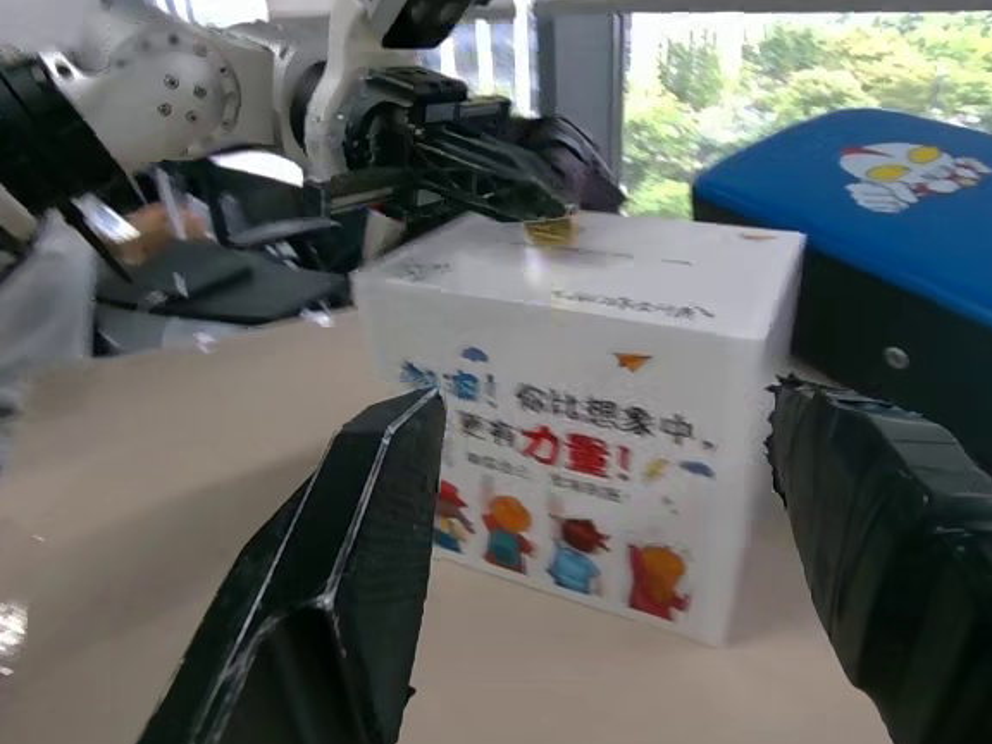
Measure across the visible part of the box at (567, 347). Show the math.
True size ≈ 17.6 cm
Edge pixels: (535, 586), (586, 214)
Apparent size = √((586 − 535)² + (586 − 214)²) = 375 px
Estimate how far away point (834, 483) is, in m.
0.083
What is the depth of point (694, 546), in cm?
26.0
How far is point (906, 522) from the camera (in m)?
0.068
